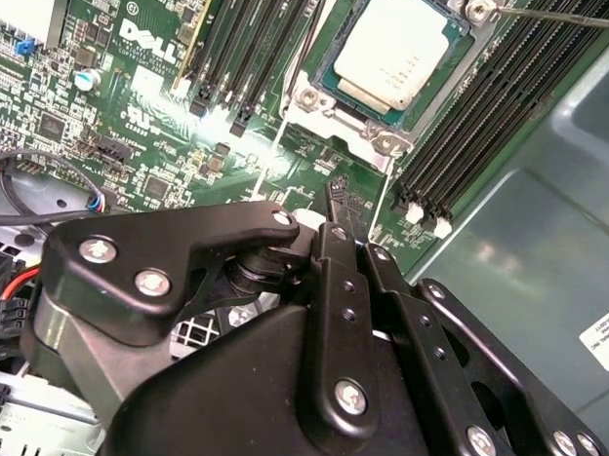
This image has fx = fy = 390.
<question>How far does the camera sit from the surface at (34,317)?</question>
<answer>I'd say 7.5 centimeters.</answer>
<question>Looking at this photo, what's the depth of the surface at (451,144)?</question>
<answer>Looks like 20.3 centimeters.</answer>
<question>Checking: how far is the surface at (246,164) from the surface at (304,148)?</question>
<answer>About 3.2 centimeters.</answer>
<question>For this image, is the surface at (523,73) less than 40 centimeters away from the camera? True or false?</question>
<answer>True.</answer>
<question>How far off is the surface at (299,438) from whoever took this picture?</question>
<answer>Somewhere near 6.1 centimeters.</answer>
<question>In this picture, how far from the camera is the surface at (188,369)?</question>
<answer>The depth is 6.4 centimeters.</answer>
